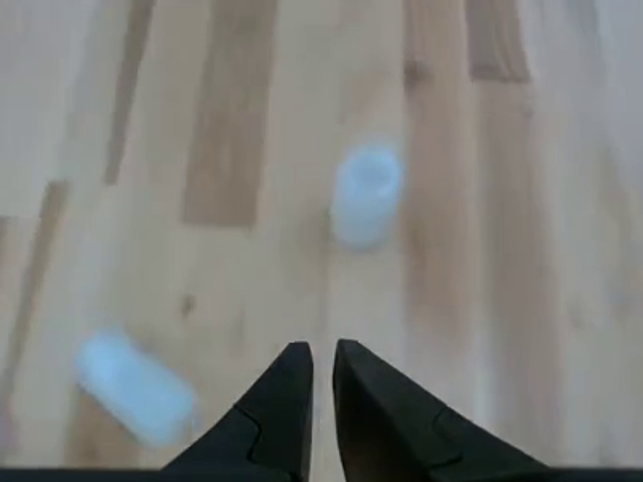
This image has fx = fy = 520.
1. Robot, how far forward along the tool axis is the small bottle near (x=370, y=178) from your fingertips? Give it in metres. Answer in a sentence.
The fingertips would come level with the small bottle near (x=370, y=178) after a forward move of 0.157 m.
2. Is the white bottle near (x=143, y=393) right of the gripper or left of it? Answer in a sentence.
To bring the tool in line with the white bottle near (x=143, y=393), nudge it left.
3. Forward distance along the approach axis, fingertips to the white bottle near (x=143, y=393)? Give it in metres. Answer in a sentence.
The gripper's remaining advance to be level with the white bottle near (x=143, y=393) is 0.121 m.
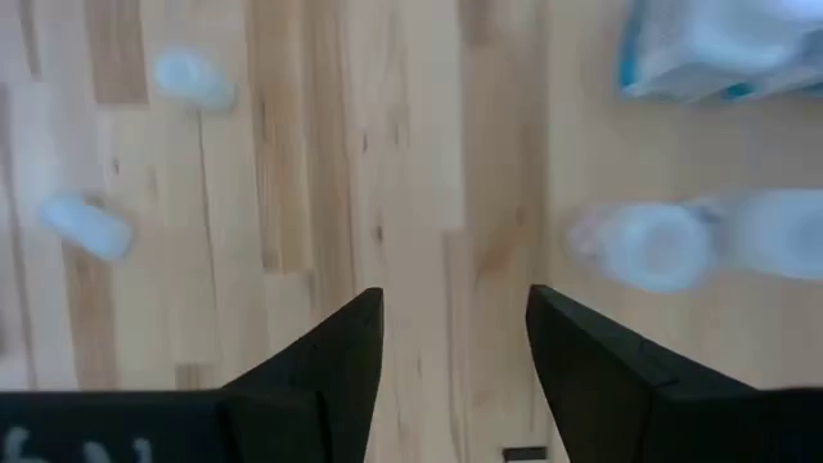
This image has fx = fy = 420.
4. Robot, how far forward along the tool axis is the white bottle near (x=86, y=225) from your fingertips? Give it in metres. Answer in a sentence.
The fingertips would come level with the white bottle near (x=86, y=225) after a forward move of 0.216 m.
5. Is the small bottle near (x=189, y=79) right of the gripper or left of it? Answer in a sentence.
To bring the tool in line with the small bottle near (x=189, y=79), nudge it left.
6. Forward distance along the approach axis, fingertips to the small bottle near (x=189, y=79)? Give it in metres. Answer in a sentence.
The gripper's remaining advance to be level with the small bottle near (x=189, y=79) is 0.214 m.
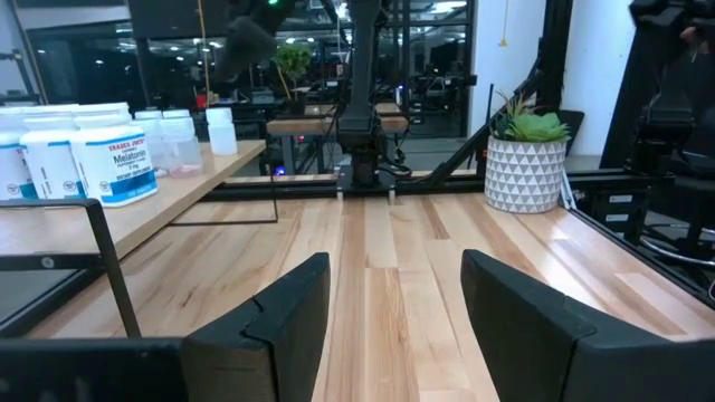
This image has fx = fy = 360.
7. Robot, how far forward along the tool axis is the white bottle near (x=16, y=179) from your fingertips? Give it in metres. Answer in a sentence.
The fingertips would come level with the white bottle near (x=16, y=179) after a forward move of 0.189 m.
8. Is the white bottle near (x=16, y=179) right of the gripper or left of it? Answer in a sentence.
To bring the tool in line with the white bottle near (x=16, y=179), nudge it left.
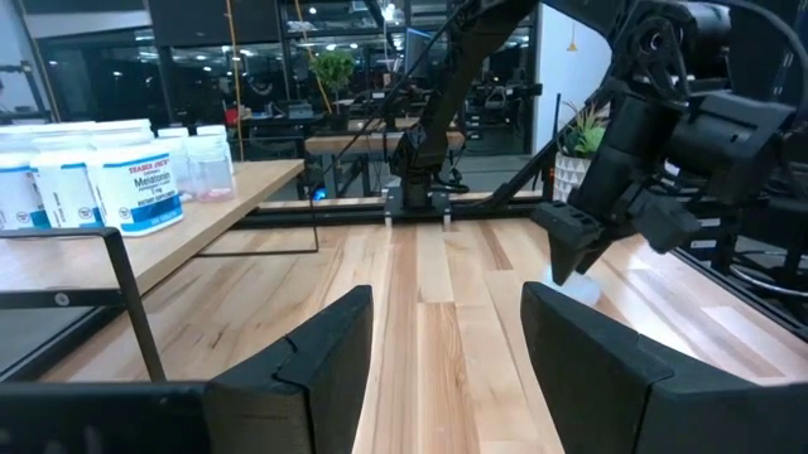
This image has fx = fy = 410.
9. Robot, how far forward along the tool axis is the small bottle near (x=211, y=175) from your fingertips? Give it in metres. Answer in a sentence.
The fingertips would come level with the small bottle near (x=211, y=175) after a forward move of 0.296 m.
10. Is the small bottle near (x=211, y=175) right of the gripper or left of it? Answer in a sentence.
To bring the tool in line with the small bottle near (x=211, y=175), nudge it left.
